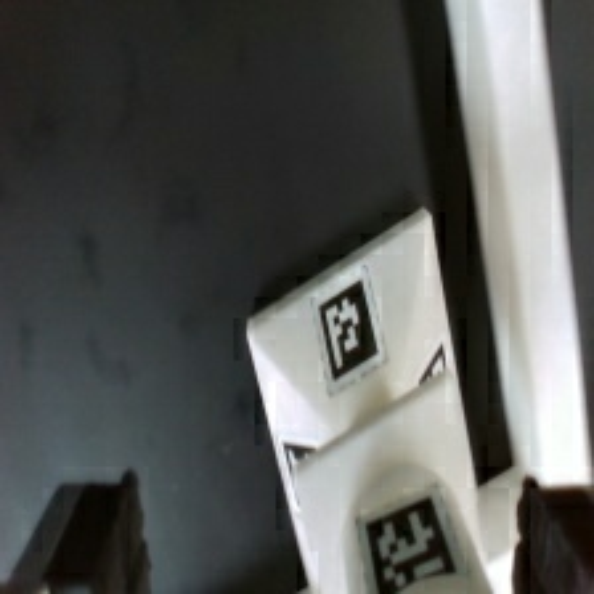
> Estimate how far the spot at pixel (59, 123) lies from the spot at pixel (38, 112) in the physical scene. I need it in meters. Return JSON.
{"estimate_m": 0.01}
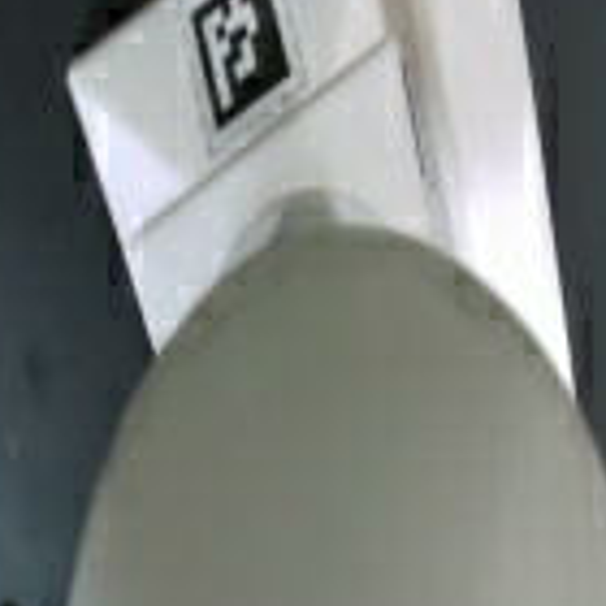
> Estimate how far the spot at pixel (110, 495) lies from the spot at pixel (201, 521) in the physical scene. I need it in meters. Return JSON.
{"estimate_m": 0.01}
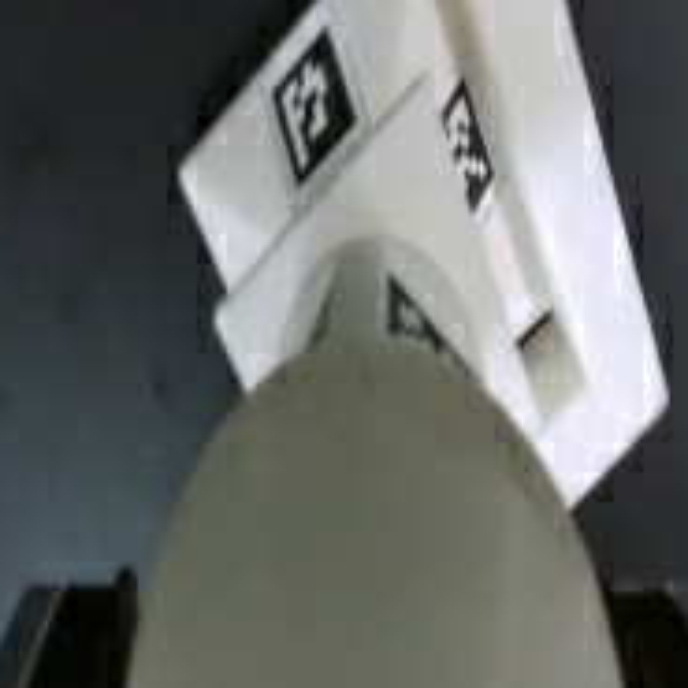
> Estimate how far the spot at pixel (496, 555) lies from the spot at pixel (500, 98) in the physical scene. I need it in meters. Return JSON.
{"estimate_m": 0.11}
